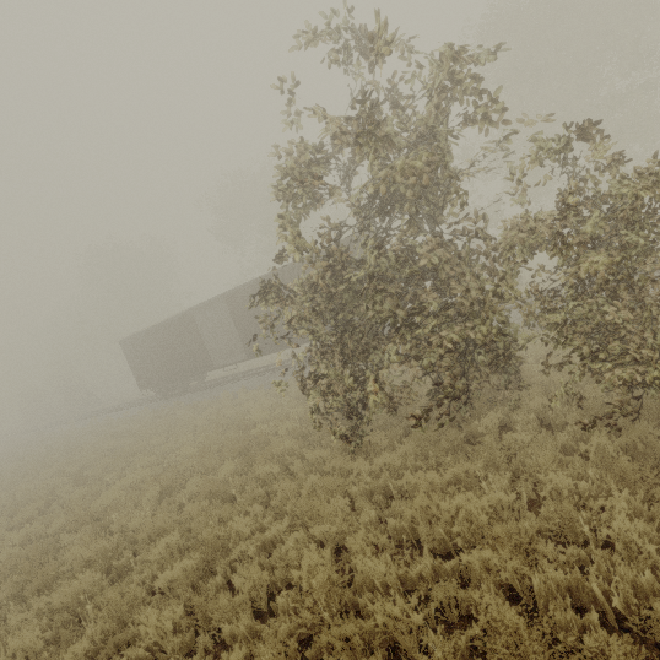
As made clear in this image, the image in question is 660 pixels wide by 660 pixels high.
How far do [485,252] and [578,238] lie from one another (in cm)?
189

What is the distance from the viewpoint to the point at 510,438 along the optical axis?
6.50 m

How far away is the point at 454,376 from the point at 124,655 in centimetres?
598

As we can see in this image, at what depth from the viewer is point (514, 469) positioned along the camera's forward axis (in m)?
6.07

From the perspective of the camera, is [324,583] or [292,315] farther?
[292,315]

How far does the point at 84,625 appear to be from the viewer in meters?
5.75

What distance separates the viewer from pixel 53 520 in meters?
10.8

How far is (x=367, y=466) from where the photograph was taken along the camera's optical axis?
699cm

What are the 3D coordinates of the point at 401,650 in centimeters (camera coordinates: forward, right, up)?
(381, 73, -327)

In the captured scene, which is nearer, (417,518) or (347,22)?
(417,518)

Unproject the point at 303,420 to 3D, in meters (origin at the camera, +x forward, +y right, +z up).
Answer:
(12.42, -0.85, -2.93)

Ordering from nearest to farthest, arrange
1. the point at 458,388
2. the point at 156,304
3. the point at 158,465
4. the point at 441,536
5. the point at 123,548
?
the point at 441,536, the point at 458,388, the point at 123,548, the point at 158,465, the point at 156,304

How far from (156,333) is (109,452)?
8380mm

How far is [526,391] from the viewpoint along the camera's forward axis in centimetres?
827

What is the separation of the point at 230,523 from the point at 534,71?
26156 millimetres

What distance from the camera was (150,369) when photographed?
83.2 ft

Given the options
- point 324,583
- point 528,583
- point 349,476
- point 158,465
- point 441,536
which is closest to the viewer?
point 528,583

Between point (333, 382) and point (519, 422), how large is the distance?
3.61 metres

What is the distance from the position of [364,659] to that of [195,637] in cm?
276

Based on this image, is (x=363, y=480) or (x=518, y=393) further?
(x=518, y=393)

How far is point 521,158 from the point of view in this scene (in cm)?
543
